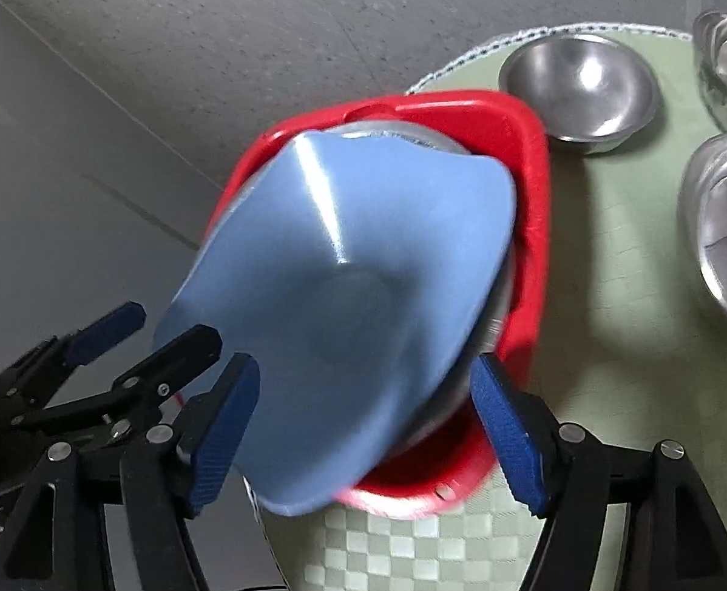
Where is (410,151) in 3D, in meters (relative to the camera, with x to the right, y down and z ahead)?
(0.026, -0.078, 0.192)

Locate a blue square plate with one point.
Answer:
[346,263]

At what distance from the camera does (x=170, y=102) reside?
953 mm

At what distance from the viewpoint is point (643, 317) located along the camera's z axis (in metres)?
0.183

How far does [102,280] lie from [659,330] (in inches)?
40.20

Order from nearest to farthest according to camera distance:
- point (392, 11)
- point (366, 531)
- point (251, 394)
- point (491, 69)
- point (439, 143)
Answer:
point (251, 394), point (439, 143), point (366, 531), point (491, 69), point (392, 11)

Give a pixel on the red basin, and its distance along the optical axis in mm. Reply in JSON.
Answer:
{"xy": [528, 178], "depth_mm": 155}

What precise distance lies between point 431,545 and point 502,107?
0.878 feet

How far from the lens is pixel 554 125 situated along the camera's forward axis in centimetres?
22.3

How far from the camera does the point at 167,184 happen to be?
1.068m

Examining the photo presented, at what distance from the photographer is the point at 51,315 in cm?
59.9

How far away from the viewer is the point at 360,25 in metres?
0.818

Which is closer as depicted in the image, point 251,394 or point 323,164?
point 251,394

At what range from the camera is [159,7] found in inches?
25.69

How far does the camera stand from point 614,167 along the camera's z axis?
214mm

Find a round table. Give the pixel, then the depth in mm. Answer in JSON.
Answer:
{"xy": [613, 408], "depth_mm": 176}

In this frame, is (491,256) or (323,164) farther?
(323,164)

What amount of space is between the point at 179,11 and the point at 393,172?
0.958 m

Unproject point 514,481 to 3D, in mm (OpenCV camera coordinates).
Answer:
(36, 46, 78)

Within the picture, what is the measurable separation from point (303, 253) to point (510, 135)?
15.1 cm
